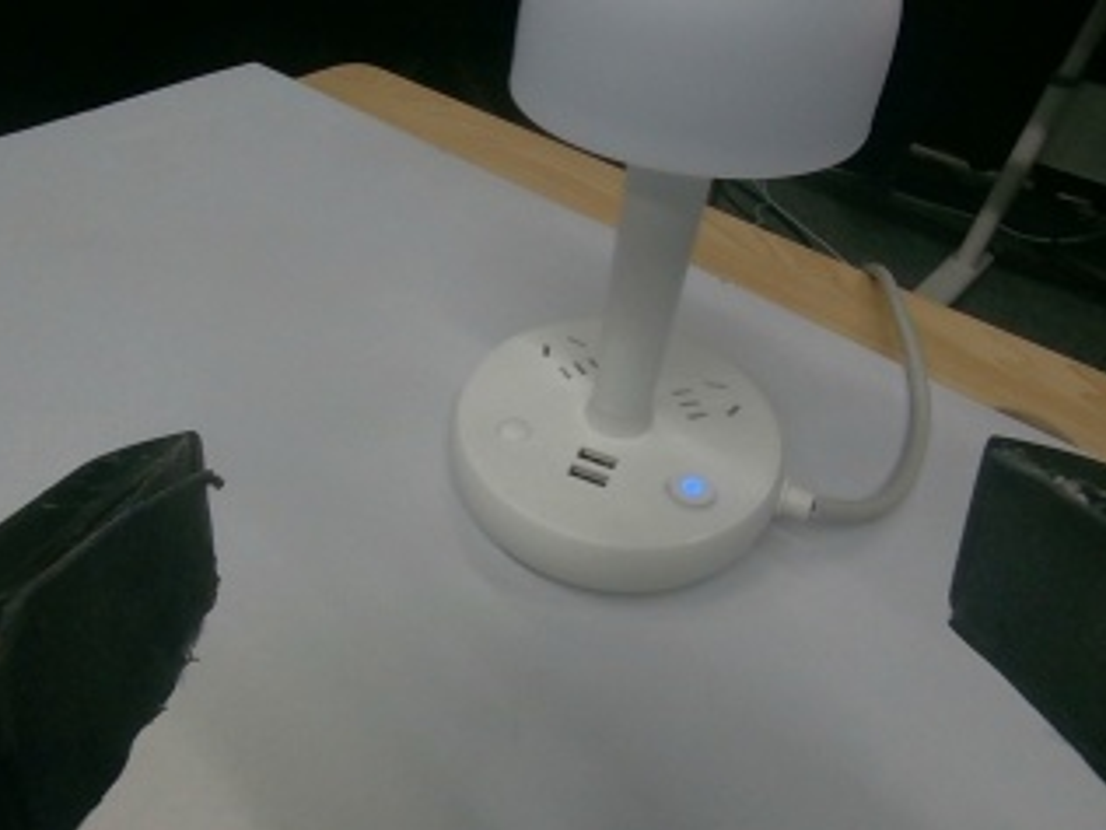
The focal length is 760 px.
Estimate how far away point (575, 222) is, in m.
0.424
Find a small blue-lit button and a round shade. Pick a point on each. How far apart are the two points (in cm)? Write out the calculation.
Small blue-lit button: at (691, 488), depth ≈ 24.7 cm
Round shade: at (719, 89), depth ≈ 15.4 cm
Difference in the image plane ≈ 9.1 cm
Depth difference = 24.7 - 15.4 = 9.3 cm
Total distance = sqrt(difference in the image plane^2 + depth difference^2) = sqrt(9.1^2 + 9.3^2) = 13.0 cm
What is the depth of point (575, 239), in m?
0.412
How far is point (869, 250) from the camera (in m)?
1.886
